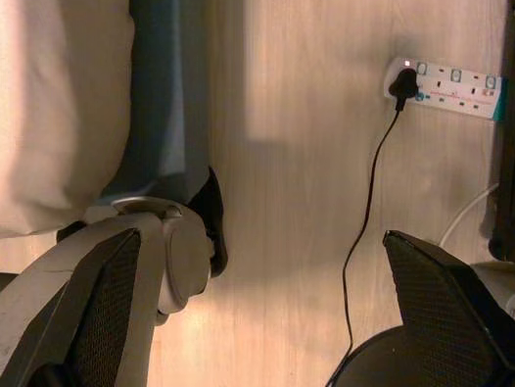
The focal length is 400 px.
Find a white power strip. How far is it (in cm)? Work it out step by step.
Pixel: (447, 86)
Endpoints: (386, 74), (502, 99)
Apparent size = √((502 − 386)² + (99 − 74)²) = 119 px
Physical size ≈ 16.0 cm
Depth = focal length × physical size / apparent size = 400 × 16.0 / 119 = 53.8 cm
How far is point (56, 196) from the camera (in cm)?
21.4
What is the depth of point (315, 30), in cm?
57.3
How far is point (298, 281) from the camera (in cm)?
62.0
